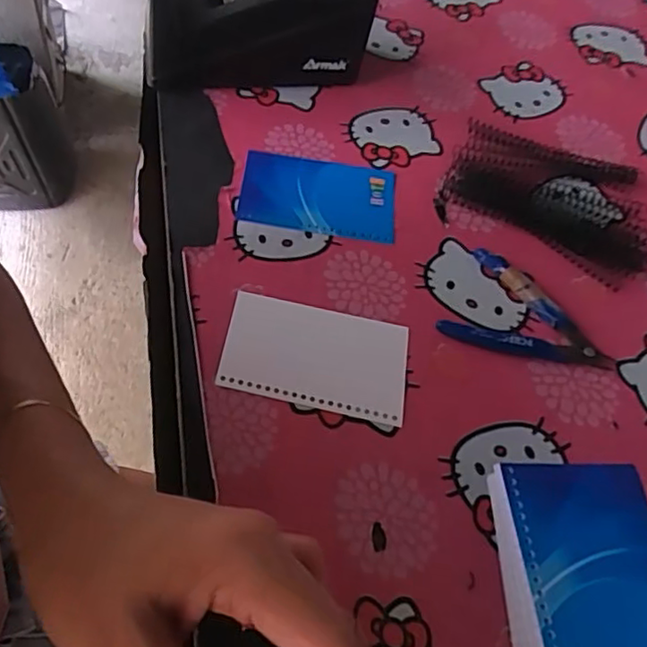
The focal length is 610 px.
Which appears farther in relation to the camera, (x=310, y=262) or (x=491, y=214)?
(x=491, y=214)

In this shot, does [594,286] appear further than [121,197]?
No

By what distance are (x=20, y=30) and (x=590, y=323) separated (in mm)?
1418

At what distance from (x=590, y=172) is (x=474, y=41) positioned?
20.8cm

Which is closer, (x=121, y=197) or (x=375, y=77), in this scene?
(x=375, y=77)

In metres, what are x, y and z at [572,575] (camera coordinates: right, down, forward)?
(0.126, 0.131, 0.347)

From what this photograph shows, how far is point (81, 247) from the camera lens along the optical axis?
1519mm

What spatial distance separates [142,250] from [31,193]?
1180 millimetres

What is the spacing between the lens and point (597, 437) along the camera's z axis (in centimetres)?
45.8

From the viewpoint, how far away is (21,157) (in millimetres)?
1345

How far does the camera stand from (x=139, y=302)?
1.427 metres

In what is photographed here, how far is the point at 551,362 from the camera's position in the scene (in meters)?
0.477

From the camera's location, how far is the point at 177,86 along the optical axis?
1.802 ft

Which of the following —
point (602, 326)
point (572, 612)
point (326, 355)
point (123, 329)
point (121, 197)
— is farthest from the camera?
point (121, 197)

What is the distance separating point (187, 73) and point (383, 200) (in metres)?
0.221

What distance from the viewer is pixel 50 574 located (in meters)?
0.198

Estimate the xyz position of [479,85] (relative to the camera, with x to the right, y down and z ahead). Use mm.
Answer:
(153, -244, 641)

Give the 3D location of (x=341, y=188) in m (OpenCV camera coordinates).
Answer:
(0.012, -0.118, 0.531)

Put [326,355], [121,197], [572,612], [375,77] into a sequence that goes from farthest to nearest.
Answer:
[121,197] > [375,77] > [326,355] > [572,612]

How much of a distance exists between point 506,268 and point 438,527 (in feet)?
0.699

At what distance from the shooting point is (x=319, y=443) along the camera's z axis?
1.349 feet

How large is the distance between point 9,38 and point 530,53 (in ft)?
4.028

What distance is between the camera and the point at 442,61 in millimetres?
656
